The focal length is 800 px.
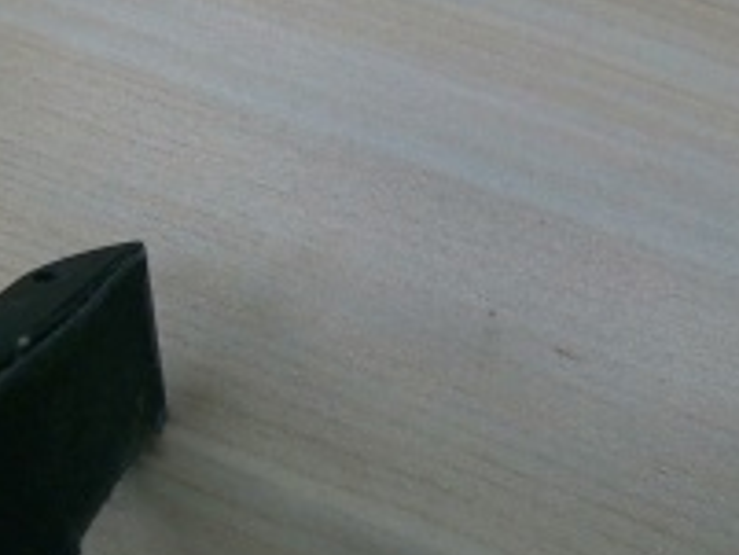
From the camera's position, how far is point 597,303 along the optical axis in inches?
4.00

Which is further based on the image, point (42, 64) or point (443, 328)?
point (42, 64)

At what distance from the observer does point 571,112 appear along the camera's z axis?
0.11 meters

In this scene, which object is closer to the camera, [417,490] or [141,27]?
[417,490]

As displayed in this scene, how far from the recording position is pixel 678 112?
0.365 ft

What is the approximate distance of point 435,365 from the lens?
0.332ft

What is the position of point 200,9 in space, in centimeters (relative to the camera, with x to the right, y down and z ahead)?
(-2.6, -4.3, 12.9)

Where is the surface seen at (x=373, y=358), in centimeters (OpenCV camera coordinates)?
(0.1, 1.0, 10.2)

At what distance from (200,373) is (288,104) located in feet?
0.14

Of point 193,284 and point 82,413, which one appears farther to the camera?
point 193,284

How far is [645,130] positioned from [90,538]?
89mm

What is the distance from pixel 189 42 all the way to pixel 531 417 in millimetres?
77

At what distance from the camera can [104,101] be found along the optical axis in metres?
0.12

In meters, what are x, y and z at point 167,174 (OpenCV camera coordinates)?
(-0.028, -0.015, 0.117)

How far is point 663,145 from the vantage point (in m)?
0.11

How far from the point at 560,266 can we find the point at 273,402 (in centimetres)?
4.0

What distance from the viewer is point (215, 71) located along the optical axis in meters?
0.12

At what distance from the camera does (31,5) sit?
0.13 meters

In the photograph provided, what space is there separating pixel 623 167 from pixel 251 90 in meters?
0.06

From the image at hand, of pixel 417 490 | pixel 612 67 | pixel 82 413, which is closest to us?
pixel 82 413

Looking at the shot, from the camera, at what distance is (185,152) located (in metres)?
0.12

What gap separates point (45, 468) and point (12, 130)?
0.228 ft

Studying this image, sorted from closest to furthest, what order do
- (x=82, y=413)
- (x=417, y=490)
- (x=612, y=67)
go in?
(x=82, y=413), (x=417, y=490), (x=612, y=67)
